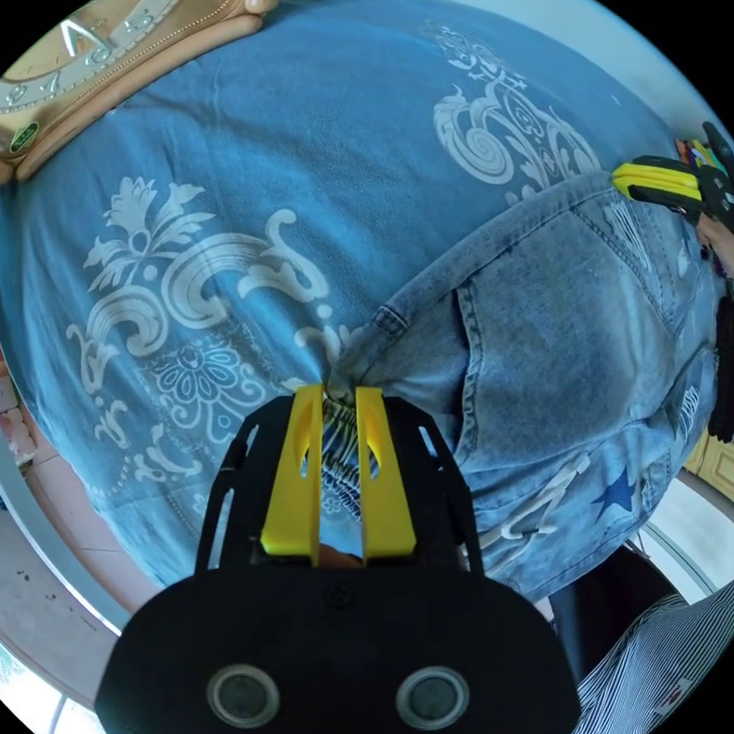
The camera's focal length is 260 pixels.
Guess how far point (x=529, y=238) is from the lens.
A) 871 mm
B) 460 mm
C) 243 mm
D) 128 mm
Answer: C) 243 mm
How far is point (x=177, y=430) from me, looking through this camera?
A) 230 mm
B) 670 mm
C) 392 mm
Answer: A) 230 mm
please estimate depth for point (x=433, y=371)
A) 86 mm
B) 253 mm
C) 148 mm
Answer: B) 253 mm
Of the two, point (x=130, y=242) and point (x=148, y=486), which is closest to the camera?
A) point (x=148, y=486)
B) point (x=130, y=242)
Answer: B) point (x=130, y=242)
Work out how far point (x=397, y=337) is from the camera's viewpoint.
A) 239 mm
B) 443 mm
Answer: A) 239 mm
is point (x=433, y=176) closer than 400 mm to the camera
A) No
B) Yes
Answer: B) Yes
